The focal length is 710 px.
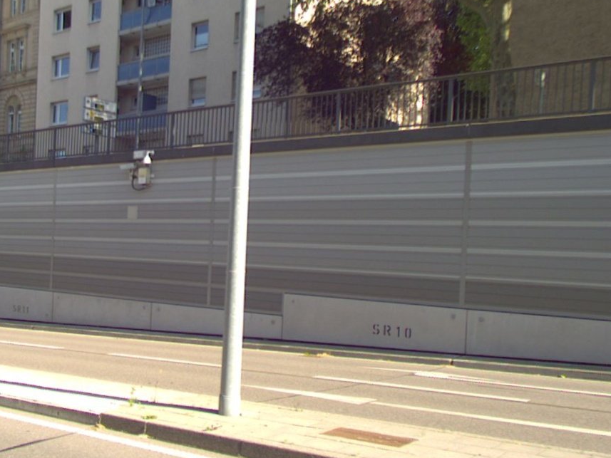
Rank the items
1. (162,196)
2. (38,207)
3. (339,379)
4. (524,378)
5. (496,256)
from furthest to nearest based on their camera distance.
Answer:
(38,207)
(162,196)
(496,256)
(524,378)
(339,379)

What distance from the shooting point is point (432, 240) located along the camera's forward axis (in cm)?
1432

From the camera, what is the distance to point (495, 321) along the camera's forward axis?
13.6 m

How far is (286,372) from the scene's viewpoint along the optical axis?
1131 cm

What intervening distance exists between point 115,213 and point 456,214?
9.12m

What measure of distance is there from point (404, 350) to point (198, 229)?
18.9 ft

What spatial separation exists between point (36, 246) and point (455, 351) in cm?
1278

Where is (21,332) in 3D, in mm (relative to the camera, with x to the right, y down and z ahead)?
(-8108, 2867, 19227)

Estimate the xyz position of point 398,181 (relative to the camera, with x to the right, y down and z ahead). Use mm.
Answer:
(1774, -895, 14713)

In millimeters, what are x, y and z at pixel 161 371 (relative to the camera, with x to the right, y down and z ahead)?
(-2211, 2138, 10686)

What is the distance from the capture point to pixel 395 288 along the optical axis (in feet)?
47.9

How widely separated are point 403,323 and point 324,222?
2.66 m

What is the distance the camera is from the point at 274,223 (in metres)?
16.1

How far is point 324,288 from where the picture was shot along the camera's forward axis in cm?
1538

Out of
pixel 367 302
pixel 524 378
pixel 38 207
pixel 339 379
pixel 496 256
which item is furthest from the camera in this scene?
pixel 38 207

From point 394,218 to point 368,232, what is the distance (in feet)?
2.00

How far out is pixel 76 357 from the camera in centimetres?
1248

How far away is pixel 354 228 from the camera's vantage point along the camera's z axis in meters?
15.1

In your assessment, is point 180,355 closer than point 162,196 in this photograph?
Yes

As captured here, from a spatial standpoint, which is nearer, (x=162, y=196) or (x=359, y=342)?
(x=359, y=342)

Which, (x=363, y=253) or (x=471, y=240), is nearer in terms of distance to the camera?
(x=471, y=240)

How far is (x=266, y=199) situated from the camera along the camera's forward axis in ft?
53.4

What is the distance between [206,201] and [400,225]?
4968mm
